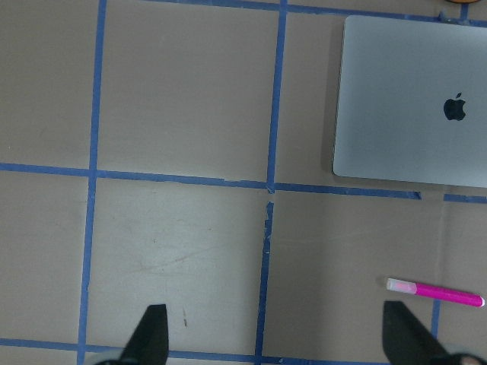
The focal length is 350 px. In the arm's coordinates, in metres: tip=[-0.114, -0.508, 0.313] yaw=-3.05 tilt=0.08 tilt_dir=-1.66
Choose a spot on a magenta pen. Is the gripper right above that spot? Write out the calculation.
Magenta pen: at (440, 293)
Where the gripper would land: (251, 220)
Gap right in the picture ≈ 0.253 m
Gap up in the picture ≈ -0.100 m
Picture right, in the arm's axes = (cos(yaw), sin(yaw)) = (cos(-3.05), sin(-3.05)) = (-0.996, -0.091)
Picture up, in the arm's axes = (-sin(yaw), cos(yaw)) = (0.091, -0.996)
Move = gap right × picture right + gap up × picture up = 0.253 × (-0.996, -0.091) + (-0.100) × (0.091, -0.996) = (-0.261, 0.077) m
Goal = tip + move = (-0.114, -0.508) + (-0.261, 0.077) = (-0.375, -0.431) m
Distance to move = √((-0.261)² + 0.077²) = 0.272 m
Lined up (within 0.02 m)? 0.272 ≥ 0.02, so no
